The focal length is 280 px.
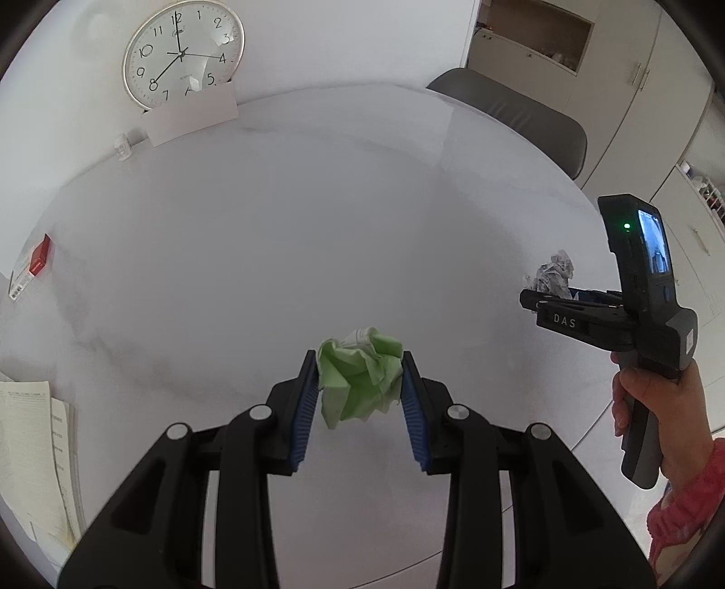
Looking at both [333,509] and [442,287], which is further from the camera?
[442,287]

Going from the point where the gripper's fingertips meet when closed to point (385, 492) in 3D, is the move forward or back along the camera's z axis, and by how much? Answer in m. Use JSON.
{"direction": "forward", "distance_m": 0.043}

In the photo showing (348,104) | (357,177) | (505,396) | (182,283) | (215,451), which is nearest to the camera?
(215,451)

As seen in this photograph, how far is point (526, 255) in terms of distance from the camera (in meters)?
0.298

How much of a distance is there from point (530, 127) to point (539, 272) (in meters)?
0.567

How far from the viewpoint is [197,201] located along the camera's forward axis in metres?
0.306

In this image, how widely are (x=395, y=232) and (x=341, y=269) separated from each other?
7.7 cm

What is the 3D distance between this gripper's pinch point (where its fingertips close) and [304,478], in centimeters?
11.8

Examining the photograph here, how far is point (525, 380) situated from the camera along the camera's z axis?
222mm

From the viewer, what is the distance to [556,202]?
0.369m

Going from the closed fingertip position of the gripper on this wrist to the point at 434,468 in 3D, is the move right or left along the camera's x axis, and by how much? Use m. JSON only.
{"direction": "right", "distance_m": 0.021}

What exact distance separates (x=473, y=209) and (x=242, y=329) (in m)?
0.305

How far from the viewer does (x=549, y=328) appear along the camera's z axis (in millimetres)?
166

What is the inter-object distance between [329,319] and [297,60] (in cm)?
58.2

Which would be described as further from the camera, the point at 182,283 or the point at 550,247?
the point at 550,247

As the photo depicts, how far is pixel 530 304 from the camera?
0.727ft

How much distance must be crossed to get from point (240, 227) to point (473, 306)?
0.260 meters

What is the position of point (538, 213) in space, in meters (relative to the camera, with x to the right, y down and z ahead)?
(0.274, -0.125, 0.345)

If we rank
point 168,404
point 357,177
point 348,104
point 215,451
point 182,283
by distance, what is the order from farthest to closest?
point 348,104 → point 357,177 → point 182,283 → point 168,404 → point 215,451

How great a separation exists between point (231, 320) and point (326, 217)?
0.492 ft

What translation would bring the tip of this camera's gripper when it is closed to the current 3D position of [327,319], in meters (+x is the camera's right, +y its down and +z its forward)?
(-0.025, -0.014, 0.110)

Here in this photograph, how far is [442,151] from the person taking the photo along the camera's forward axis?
0.395 m

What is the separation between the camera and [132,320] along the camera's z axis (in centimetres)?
22.1

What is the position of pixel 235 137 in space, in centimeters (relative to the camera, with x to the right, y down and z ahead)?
(-20.8, -27.1, 38.9)

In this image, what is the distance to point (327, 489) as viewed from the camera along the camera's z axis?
0.564 feet

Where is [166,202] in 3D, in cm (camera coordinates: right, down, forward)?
(-26.5, -12.8, 30.5)

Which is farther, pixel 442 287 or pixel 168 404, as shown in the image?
pixel 442 287
